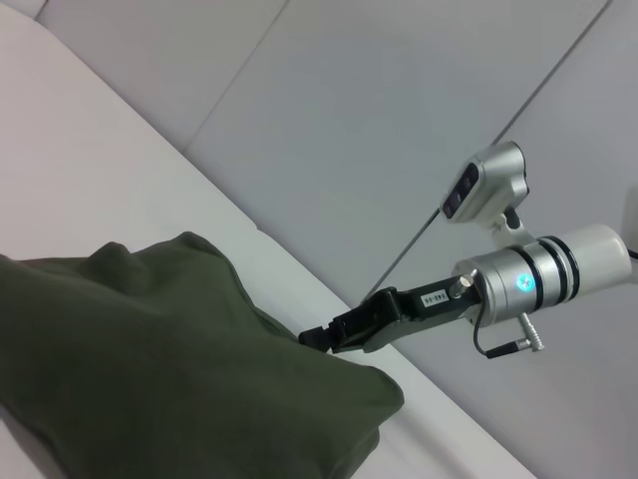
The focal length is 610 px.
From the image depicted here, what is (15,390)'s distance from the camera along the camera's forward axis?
11.11 inches

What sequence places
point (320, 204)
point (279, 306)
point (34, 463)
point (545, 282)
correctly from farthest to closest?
1. point (320, 204)
2. point (279, 306)
3. point (545, 282)
4. point (34, 463)

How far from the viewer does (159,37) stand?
39.79 inches

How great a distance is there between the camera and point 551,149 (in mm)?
793

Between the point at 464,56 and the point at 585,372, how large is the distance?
44.6 centimetres

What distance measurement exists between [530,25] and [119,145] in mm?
558

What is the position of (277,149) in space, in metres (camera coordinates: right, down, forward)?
(-0.053, -0.145, 0.930)

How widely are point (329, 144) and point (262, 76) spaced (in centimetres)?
15.8

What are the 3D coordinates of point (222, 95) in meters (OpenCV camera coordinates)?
(-0.142, -0.236, 0.967)

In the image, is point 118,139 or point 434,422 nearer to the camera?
point 434,422

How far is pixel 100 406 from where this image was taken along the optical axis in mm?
287

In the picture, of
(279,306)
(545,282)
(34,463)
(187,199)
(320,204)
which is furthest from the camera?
(320,204)

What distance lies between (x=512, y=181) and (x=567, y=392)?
373 mm

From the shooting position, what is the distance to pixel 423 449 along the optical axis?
59.0 cm

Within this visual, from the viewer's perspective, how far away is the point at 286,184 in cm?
92.2

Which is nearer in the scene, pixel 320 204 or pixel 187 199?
pixel 187 199

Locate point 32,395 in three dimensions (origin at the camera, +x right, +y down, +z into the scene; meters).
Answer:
(-0.129, 0.070, 0.283)

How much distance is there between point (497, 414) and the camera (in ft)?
2.645

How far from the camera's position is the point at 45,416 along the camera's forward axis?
0.281m

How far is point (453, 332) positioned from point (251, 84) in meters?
0.483

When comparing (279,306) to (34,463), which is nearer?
(34,463)

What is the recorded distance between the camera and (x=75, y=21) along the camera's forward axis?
106.6cm

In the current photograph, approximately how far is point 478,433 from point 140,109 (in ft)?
2.371
